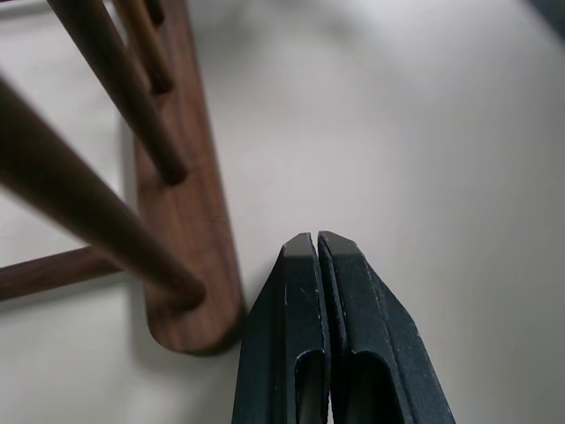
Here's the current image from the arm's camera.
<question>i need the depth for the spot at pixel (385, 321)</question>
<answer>around 0.065 m</answer>
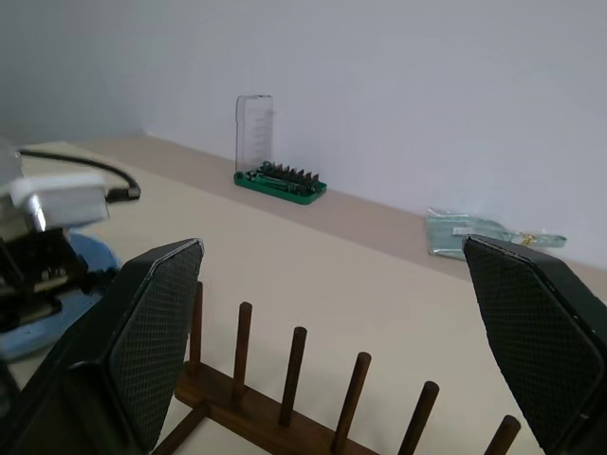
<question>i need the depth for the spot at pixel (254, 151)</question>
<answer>around 0.732 m</answer>
